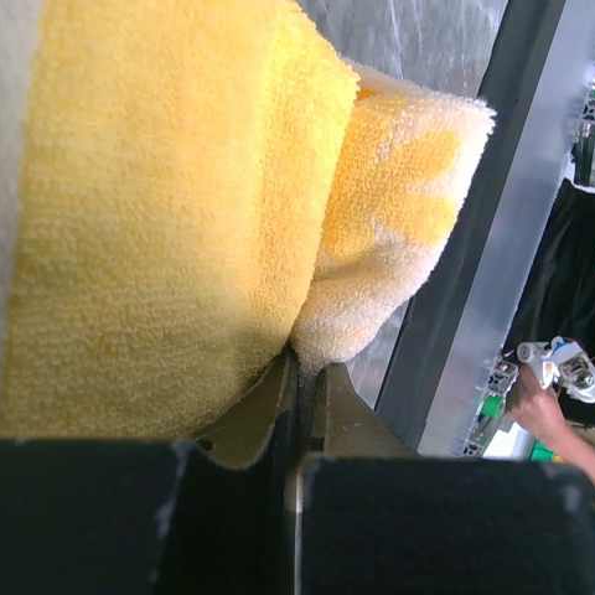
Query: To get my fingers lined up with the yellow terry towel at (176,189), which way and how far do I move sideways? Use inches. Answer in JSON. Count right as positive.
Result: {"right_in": -0.8}
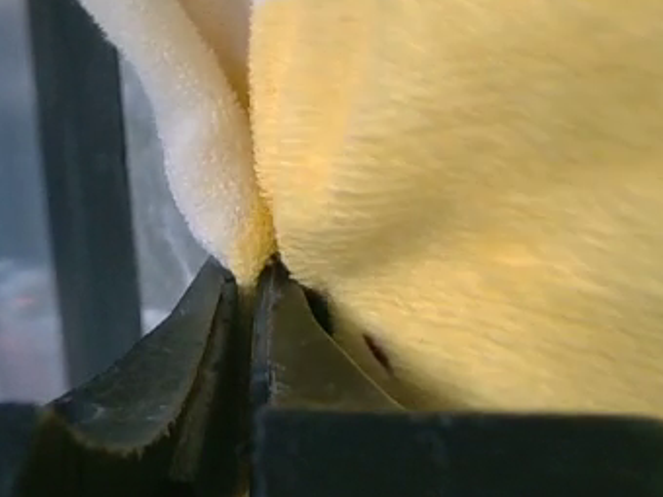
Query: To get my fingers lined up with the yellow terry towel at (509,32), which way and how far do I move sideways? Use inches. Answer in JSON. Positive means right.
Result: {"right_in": 1.1}
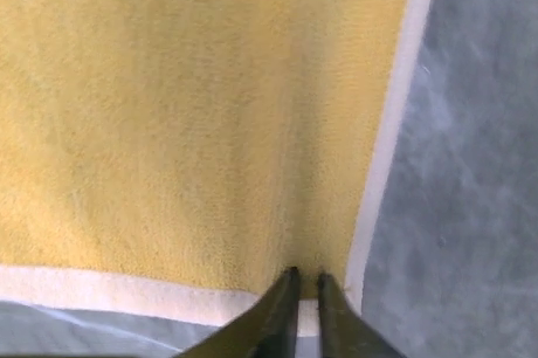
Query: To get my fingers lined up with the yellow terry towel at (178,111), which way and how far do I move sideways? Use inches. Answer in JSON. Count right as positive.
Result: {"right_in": -1.3}
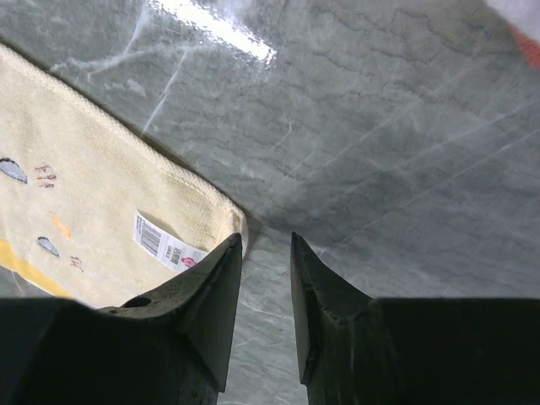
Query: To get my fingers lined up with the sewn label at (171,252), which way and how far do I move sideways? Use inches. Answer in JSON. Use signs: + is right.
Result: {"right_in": -2.2}
